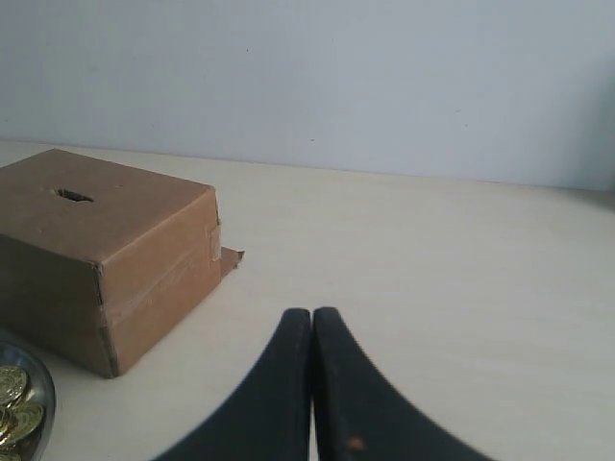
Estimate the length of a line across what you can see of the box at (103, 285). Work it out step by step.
True span ~ 17.4 cm
Opposite edges: (84, 367), (132, 167)
Span in the image = sqrt((132 - 84)**2 + (367 - 167)**2) = 206 px
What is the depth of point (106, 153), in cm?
74.8
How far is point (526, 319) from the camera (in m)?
0.43
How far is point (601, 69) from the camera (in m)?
0.57
